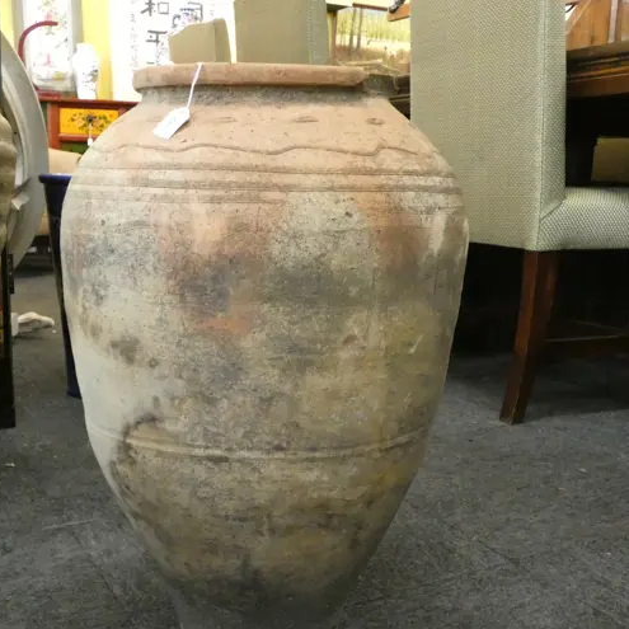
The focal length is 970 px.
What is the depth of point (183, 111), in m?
0.84
